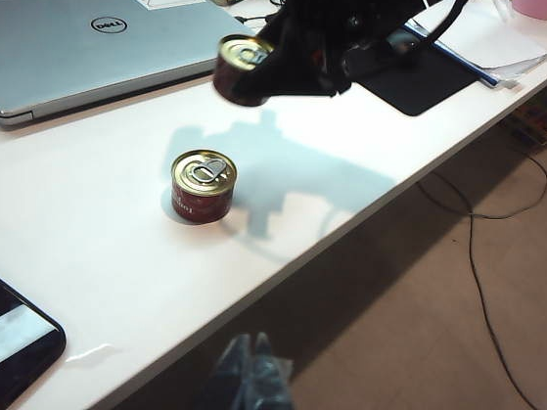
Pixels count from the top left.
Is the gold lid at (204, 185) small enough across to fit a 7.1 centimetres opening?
yes

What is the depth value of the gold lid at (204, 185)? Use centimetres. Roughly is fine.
36 centimetres

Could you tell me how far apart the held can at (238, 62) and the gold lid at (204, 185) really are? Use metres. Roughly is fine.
0.10 metres

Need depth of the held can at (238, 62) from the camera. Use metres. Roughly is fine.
0.35 metres

